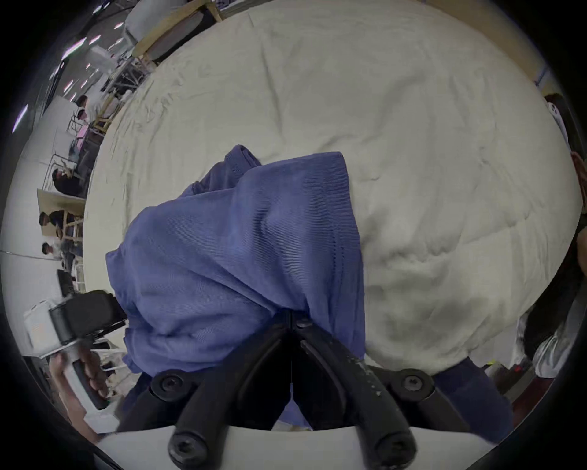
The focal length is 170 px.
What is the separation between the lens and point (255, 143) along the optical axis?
5.03 inches

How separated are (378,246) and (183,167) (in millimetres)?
194

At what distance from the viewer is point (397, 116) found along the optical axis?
0.318 ft

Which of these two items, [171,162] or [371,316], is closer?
[371,316]

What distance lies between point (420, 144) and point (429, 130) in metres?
0.019

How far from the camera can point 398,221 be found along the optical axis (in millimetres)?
95

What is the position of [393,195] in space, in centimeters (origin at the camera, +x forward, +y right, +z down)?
(9.7, 6.4, -2.5)

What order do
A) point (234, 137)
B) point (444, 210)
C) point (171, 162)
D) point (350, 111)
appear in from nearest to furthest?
point (444, 210) → point (350, 111) → point (234, 137) → point (171, 162)

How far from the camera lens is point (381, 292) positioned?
96mm

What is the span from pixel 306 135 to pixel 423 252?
0.378ft

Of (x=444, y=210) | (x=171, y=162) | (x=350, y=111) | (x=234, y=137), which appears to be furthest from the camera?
(x=171, y=162)

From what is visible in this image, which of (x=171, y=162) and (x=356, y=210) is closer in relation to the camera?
(x=356, y=210)

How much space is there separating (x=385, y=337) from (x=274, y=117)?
0.619 feet

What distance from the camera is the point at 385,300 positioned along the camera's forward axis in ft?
0.312

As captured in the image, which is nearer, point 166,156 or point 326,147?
point 326,147

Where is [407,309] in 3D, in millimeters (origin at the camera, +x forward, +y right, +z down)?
(90, 73, 48)

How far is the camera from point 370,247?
99 mm

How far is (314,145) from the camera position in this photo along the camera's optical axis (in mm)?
114

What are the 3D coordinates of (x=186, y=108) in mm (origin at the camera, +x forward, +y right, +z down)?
(169, -149, -177)

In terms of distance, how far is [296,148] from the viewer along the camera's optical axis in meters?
0.117

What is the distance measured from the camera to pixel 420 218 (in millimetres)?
91

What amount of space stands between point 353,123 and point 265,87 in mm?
104

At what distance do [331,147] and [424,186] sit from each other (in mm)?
69
